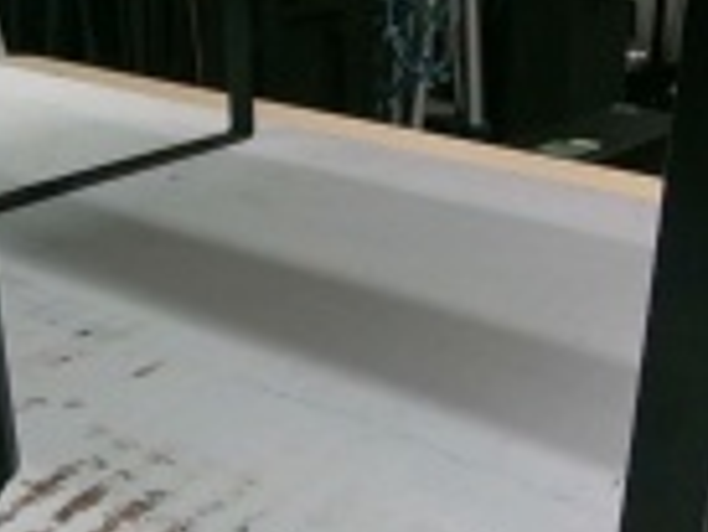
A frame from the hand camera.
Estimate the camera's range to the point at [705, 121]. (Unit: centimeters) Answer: Approximately 16.1 cm.
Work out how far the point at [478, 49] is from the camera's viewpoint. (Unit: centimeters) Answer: Approximately 256.6 cm.
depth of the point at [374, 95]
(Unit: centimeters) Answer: Approximately 233.6 cm.
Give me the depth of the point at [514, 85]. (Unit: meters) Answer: Approximately 2.506 m.
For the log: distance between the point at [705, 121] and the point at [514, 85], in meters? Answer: Approximately 2.398 m.
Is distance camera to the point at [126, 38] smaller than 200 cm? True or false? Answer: True.
